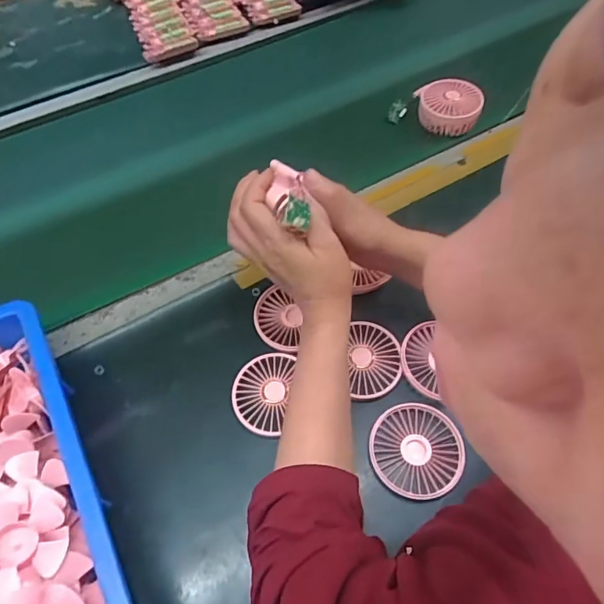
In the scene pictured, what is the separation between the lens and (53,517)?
384 millimetres

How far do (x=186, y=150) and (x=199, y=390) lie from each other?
1.345 ft

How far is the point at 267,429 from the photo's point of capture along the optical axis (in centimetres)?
47.0

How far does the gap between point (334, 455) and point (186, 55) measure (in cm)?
72.8

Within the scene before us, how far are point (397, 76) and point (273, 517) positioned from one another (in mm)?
713

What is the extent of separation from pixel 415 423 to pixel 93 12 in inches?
39.71

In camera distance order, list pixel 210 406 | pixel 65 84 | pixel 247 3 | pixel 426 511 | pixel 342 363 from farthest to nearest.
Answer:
1. pixel 247 3
2. pixel 65 84
3. pixel 210 406
4. pixel 426 511
5. pixel 342 363

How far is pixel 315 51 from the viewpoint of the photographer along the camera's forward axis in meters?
0.813

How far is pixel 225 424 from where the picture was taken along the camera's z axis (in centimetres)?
48.8

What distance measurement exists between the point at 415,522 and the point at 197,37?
832 mm

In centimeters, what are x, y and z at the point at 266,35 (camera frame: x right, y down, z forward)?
(-6.2, -46.7, 82.3)

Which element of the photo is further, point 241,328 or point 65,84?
point 65,84

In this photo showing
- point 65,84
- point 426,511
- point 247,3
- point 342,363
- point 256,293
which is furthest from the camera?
point 247,3

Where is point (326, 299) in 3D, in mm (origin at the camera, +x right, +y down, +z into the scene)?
(21, -2, 398)

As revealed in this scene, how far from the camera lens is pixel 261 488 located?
1.276ft

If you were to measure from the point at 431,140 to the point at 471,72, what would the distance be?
218 mm

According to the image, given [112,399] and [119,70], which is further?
[119,70]

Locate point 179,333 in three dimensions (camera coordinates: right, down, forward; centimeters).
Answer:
(-13.8, 3.6, 53.0)

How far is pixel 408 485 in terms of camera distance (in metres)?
0.440

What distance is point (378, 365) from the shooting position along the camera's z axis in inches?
19.66

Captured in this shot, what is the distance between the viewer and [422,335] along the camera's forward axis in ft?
1.681

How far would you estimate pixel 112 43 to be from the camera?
0.850 meters

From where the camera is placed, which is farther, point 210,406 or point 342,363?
point 210,406
